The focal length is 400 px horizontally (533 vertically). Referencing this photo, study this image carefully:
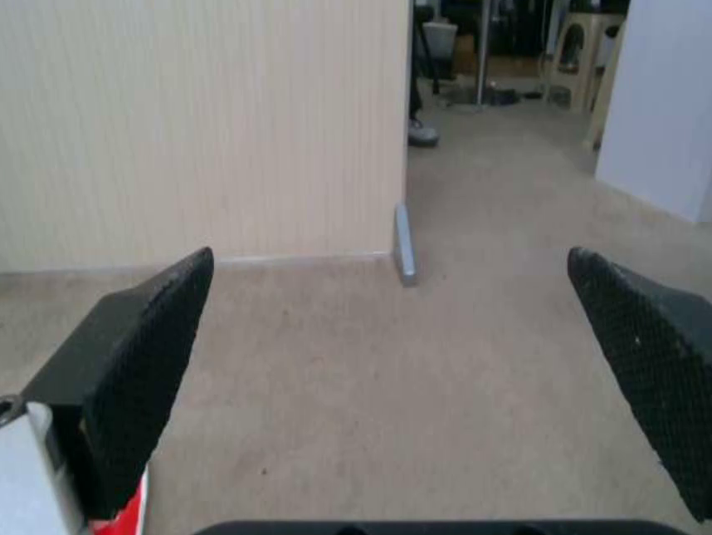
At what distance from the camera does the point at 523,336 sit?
82.3cm

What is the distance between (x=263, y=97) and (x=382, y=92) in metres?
0.269

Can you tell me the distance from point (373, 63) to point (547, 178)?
955 millimetres

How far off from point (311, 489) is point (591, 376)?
0.520m

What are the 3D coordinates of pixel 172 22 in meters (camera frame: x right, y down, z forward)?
(-0.380, -0.381, 0.819)

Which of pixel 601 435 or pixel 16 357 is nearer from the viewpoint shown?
pixel 601 435

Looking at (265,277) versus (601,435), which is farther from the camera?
(265,277)

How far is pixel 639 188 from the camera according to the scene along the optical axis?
1.361 metres

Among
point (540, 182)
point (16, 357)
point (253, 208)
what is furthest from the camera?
point (540, 182)

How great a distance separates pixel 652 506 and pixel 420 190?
3.217 feet

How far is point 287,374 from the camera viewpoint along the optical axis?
0.740m

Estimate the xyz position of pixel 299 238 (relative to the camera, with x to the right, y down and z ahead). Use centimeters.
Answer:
(-14.8, -5.8, 104.7)

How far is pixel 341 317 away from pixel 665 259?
34.38 inches

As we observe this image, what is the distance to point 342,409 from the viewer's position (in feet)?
2.222

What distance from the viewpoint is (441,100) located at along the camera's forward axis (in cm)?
259.5

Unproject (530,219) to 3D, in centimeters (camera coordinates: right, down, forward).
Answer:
(53.9, -11.1, 124.7)

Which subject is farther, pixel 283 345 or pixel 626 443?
pixel 283 345

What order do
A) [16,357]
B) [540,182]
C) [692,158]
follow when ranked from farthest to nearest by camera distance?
[540,182]
[692,158]
[16,357]

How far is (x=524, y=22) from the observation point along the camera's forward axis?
443.7 cm

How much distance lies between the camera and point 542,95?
2.695 meters

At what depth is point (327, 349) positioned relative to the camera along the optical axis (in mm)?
792

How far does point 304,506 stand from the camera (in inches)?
21.56

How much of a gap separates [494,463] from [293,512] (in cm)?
29.3
